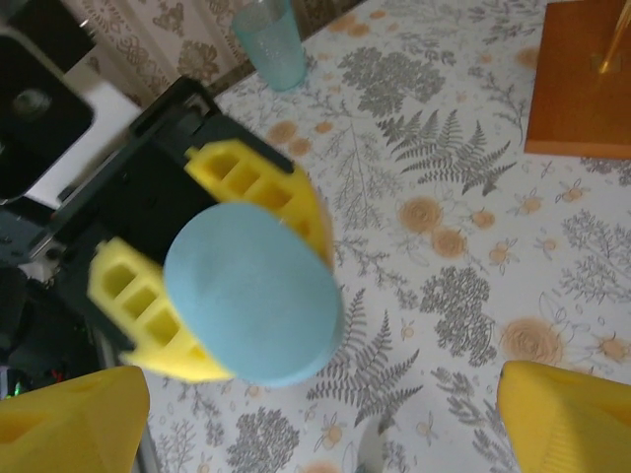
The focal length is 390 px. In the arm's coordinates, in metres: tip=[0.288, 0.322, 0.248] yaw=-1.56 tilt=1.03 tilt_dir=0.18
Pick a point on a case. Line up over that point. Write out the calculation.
Case: pixel (254, 296)
Spot straight below the gripper: (407, 447)
Gap right in the image ~ -0.017 m
Gap up in the image ~ 0.023 m
Image right, in the arm's axes = (cos(yaw), sin(yaw)) = (cos(-1.56), sin(-1.56)) = (0.011, -1.000)
Image up, in the arm's axes = (-sin(yaw), cos(yaw)) = (1.000, 0.011)
Move = gap right * image right + gap up * image up = -0.017 * (0.011, -1.000) + 0.023 * (1.000, 0.011) = (0.023, 0.017) m
Goal = tip + move = (0.288, 0.322) + (0.023, 0.017) = (0.311, 0.339) m
Length of the move = sqrt(0.023**2 + 0.017**2) = 0.029 m
Lined up before moving (within 0.02 m)? 0.029 >= 0.02, so no
